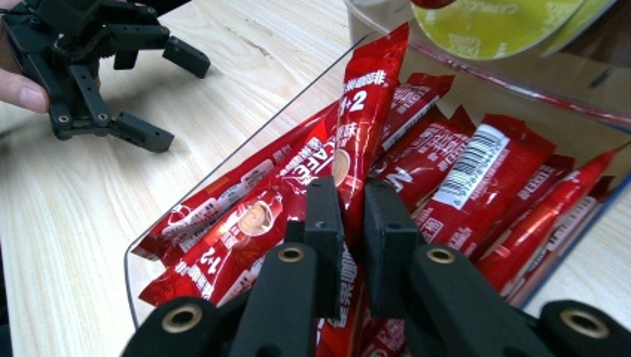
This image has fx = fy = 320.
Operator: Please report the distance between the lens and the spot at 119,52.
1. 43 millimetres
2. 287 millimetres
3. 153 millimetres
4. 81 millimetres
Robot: 2
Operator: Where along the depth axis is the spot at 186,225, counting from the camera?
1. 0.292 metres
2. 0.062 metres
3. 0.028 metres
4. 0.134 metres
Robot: 4
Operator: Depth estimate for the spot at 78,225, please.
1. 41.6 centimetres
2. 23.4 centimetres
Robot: 2
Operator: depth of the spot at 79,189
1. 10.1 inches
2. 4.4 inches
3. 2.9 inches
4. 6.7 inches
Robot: 1
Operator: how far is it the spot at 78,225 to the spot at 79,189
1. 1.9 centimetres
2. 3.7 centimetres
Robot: 2
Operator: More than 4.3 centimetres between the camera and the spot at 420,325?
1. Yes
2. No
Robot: 1
